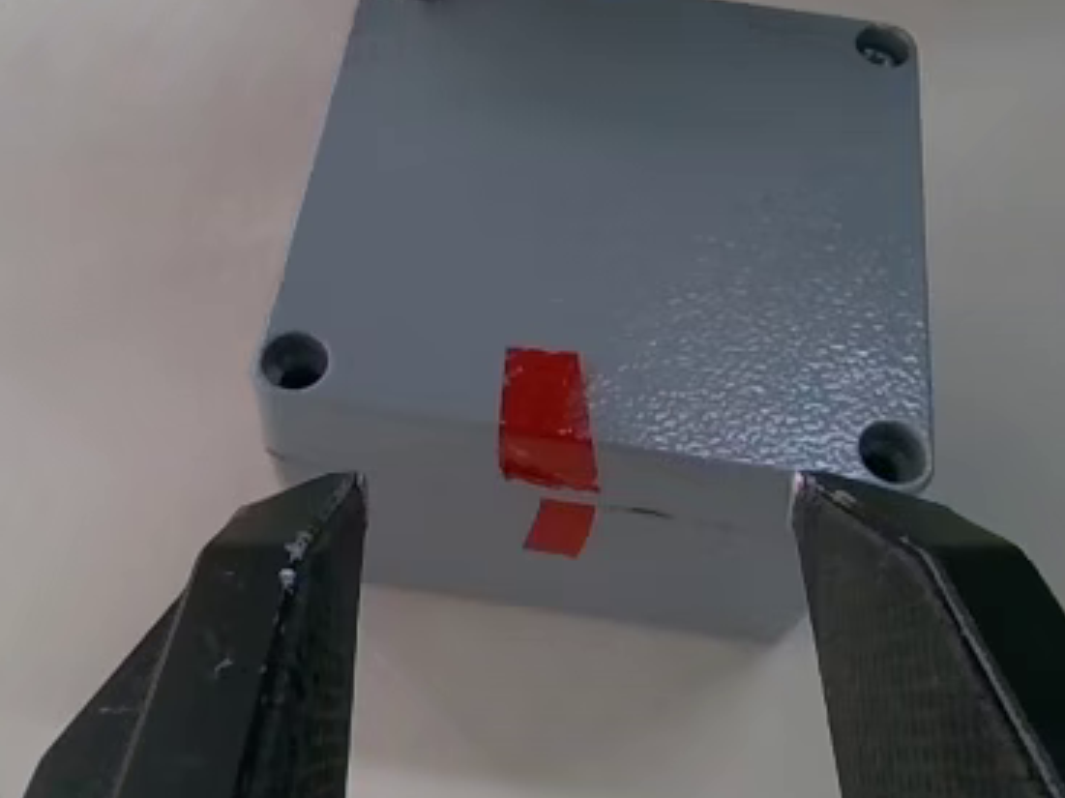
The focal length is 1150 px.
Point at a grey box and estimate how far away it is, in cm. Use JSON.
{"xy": [660, 187], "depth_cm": 14.0}
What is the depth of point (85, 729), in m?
0.065
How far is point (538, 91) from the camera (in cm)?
14.6
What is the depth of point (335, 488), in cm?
8.9
